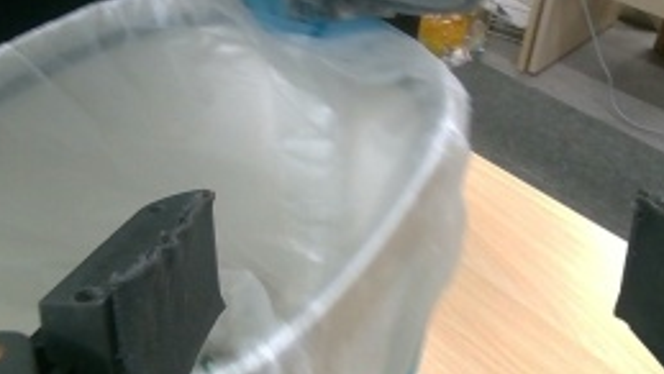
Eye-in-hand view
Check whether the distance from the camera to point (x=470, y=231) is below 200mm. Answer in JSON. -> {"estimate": false}
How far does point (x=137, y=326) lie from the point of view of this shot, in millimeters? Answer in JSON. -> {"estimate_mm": 69}
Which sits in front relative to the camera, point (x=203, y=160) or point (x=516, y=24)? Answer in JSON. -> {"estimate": "point (x=203, y=160)"}
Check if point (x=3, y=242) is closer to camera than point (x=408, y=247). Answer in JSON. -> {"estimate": false}
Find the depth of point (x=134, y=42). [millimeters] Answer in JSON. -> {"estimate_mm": 279}
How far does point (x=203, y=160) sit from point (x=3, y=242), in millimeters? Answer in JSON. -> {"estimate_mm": 107}
